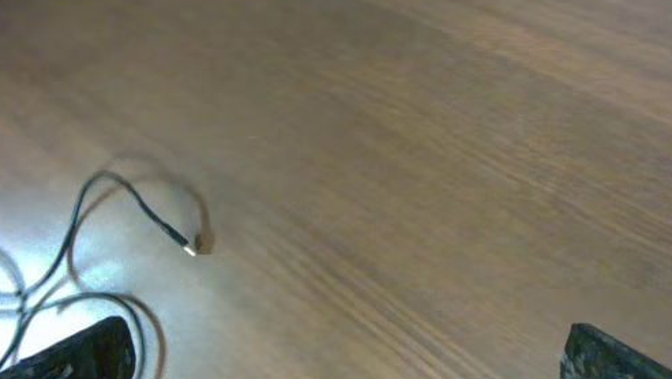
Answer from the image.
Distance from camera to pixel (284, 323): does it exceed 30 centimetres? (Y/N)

Y

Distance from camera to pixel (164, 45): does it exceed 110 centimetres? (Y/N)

N

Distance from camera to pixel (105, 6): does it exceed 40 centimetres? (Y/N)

Y

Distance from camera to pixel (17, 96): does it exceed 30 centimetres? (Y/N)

Y

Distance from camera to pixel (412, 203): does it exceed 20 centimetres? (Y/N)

Y

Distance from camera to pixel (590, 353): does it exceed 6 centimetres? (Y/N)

Y

